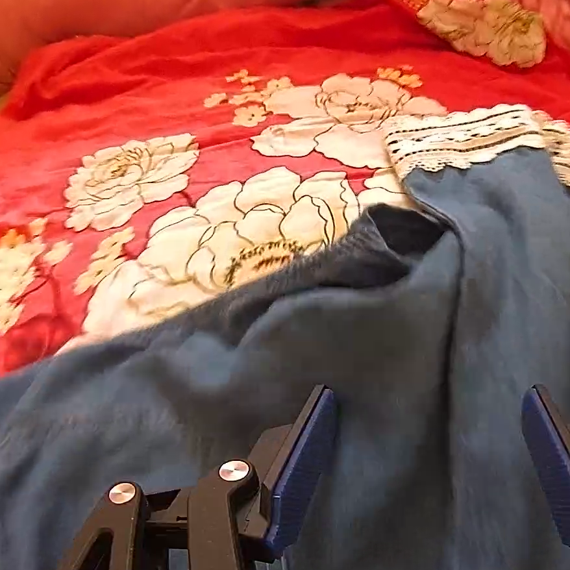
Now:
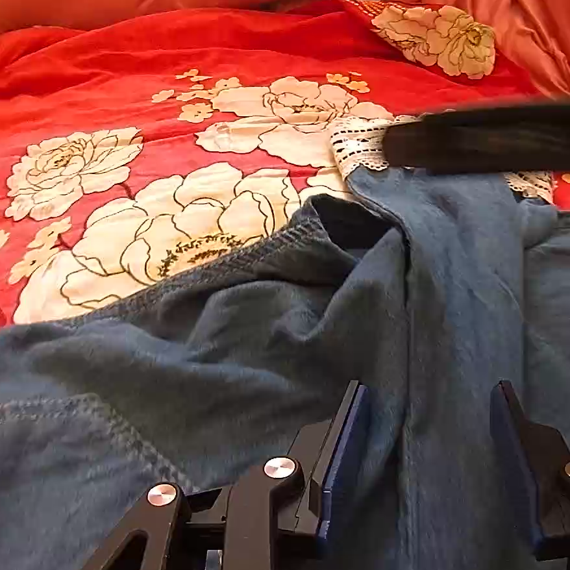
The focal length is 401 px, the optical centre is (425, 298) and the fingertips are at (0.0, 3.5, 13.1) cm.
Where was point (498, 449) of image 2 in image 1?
[532, 451]
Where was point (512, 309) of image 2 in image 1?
[561, 309]
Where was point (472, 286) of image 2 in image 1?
[523, 287]
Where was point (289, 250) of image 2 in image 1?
[349, 258]
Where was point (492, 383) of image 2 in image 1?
[529, 386]
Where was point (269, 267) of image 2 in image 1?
[330, 275]
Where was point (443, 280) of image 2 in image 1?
[494, 283]
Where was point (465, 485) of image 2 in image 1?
[510, 483]
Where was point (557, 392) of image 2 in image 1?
out of view
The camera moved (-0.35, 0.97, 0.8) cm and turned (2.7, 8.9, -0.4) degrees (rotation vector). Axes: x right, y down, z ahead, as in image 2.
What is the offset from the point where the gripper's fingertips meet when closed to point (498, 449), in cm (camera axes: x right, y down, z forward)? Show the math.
Same point in image 1: (532, 451)
Lens distortion: too large to triangulate
Depth ~ 10.8 cm
Right of the camera ~ 2.1 cm
Down from the camera ~ 4.3 cm
Offset = (right, down, depth) - fingertips = (2.1, 4.3, 10.8) - (0.0, 3.5, 13.1) = (2.1, 0.8, -2.3) cm
If I closed now, would that point be between the fingertips? maybe
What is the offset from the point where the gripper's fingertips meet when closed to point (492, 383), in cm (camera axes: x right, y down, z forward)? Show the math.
Same point in image 1: (529, 386)
Lens distortion: too large to triangulate
Depth ~ 13.9 cm
Right of the camera = (x - centre x) * depth / focal length = (492 - 425) * 13.9 / 401 = 2.3 cm
Down from the camera = (y - centre y) * depth / focal length = (383 - 298) * 13.9 / 401 = 2.9 cm
Offset = (right, down, depth) - fingertips = (2.3, 2.9, 13.9) - (0.0, 3.5, 13.1) = (2.3, -0.6, 0.8) cm
If I closed now, would that point be between the fingertips? maybe
